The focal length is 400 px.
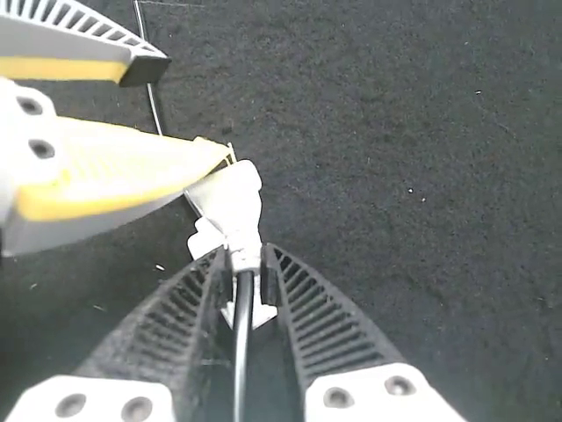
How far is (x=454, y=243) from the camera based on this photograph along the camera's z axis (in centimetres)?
21.5

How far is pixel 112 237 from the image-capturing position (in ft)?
0.617

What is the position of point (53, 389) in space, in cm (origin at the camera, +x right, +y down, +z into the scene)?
(-4.0, 3.3, 7.1)

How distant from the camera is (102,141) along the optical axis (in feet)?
0.302

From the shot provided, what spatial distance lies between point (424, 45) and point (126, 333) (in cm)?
24.5

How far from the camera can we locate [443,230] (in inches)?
8.50

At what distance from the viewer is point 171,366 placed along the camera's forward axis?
8.1 centimetres

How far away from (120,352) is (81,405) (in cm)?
1.2

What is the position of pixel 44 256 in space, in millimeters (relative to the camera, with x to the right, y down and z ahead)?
(-105, 23, 181)

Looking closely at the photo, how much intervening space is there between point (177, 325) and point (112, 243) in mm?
111

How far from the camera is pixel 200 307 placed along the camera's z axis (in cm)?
9.7

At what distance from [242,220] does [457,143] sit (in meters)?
0.162

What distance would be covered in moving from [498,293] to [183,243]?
0.164m

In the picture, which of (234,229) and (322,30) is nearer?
(234,229)

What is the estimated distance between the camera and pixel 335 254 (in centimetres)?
20.2

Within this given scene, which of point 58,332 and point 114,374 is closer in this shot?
point 114,374

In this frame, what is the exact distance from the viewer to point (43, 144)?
8.1cm

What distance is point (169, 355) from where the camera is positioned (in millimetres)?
83

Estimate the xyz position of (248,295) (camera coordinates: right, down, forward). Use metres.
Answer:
(-0.009, 0.028, 0.125)

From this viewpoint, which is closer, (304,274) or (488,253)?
(304,274)

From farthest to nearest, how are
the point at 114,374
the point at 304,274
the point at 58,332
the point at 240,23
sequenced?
the point at 240,23 → the point at 58,332 → the point at 304,274 → the point at 114,374

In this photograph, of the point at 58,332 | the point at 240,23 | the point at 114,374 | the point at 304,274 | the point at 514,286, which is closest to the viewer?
the point at 114,374

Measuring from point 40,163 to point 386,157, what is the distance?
0.598 feet
